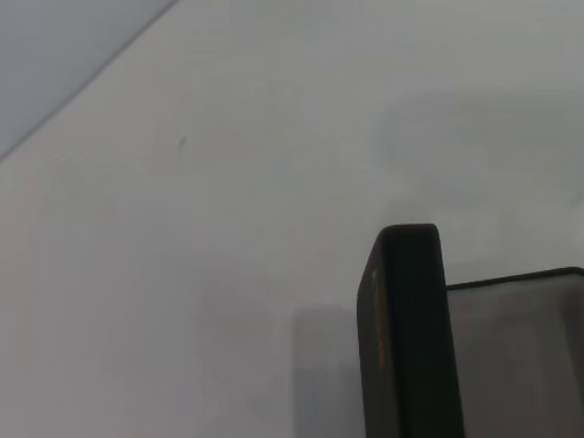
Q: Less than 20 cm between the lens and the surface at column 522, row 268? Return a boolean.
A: false
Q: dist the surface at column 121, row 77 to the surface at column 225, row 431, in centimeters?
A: Approximately 19.3 cm.
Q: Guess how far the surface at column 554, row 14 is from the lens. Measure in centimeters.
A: It's 35.6 cm away.
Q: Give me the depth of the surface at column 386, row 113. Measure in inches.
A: Depth: 13.4 in.
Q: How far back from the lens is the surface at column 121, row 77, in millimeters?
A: Maybe 371 mm.
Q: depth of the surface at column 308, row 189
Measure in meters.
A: It's about 0.328 m away.
